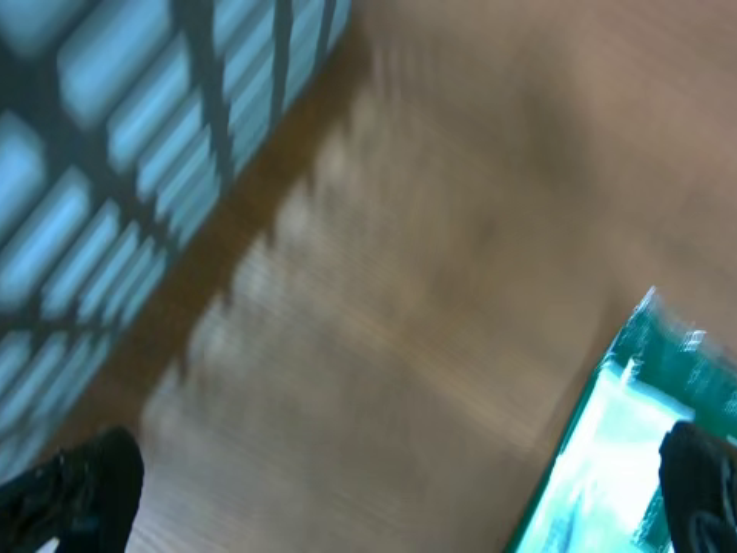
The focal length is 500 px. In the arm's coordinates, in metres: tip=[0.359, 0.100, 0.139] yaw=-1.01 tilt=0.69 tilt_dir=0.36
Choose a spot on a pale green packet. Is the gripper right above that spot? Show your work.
Pale green packet: at (668, 378)
Where the gripper would land: (348, 413)
Offset right in the picture ≈ 0.167 m
Offset up in the picture ≈ 0.018 m
Picture right, in the arm's axes = (cos(yaw), sin(yaw)) = (cos(-1.01), sin(-1.01)) = (0.532, -0.847)
Picture up, in the arm's axes = (-sin(yaw), cos(yaw)) = (0.847, 0.532)
Move = offset right × picture right + offset up × picture up = 0.167 × (0.532, -0.847) + 0.018 × (0.847, 0.532) = (0.104, -0.132) m
New position = tip + move = (0.359, 0.100) + (0.104, -0.132) = (0.463, -0.032) m
Length of the move = √(0.104² + (-0.132)²) = 0.168 m
Lined up (within 0.02 m)? 0.168 ≥ 0.02, so no
